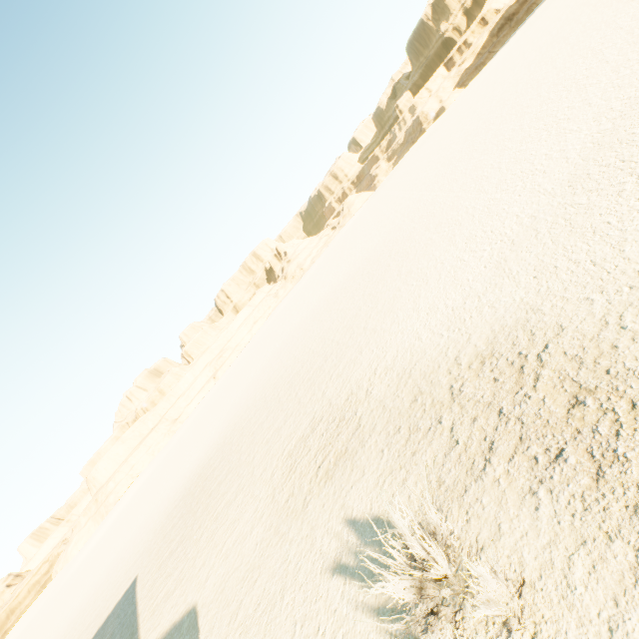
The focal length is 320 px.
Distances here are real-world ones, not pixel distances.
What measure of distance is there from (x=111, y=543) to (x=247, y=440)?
1322 inches

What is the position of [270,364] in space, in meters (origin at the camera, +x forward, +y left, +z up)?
(31.84, 4.93, -4.53)

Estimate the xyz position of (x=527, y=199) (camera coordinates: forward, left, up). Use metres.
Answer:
(10.55, -6.88, 3.97)

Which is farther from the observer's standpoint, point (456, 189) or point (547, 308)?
point (456, 189)

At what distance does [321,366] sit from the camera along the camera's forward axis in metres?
16.7

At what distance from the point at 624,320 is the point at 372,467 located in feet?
18.3

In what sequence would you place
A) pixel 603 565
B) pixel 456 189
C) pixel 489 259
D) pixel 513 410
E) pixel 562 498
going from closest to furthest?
pixel 603 565 < pixel 562 498 < pixel 513 410 < pixel 489 259 < pixel 456 189

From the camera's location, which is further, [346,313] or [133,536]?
[133,536]

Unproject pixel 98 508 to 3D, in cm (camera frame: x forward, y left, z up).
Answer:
(6862, 4750, -4064)

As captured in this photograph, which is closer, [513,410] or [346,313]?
[513,410]

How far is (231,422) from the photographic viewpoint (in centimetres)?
2738

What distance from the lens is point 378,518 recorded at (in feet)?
20.7

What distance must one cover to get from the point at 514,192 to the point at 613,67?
6428 millimetres

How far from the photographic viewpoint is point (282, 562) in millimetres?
7926

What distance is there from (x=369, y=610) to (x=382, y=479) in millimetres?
2270

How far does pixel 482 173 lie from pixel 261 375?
24.6 meters

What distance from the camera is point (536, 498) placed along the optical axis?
4281 millimetres

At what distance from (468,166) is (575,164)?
40.5ft

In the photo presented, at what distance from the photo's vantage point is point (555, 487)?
13.7 feet

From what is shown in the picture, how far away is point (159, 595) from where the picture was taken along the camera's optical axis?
522 inches

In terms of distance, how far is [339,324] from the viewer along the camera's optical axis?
1967 centimetres

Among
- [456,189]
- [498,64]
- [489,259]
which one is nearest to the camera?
[489,259]

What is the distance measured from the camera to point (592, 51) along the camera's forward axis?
15.8 meters
